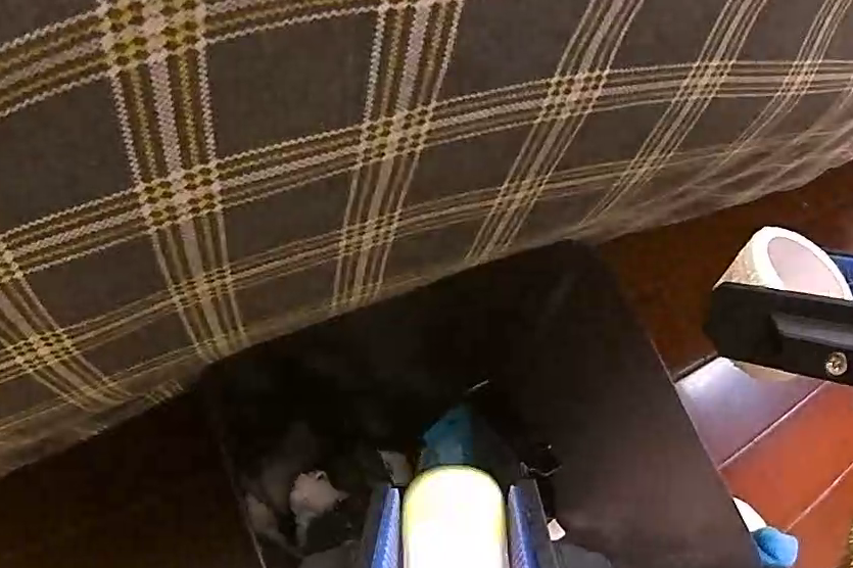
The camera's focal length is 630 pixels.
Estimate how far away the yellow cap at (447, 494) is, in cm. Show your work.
True size ≈ 1.7 cm
Endpoints: (406, 491), (501, 500)
Size in the image = sqrt((501 - 406)^2 + (500 - 491)^2) = 95 px
Distance = focal length * true size / size in the image = 630 * 1.7 / 95 = 11.3 cm
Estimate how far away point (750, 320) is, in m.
0.129
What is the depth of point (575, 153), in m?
0.142
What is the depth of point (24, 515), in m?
0.363
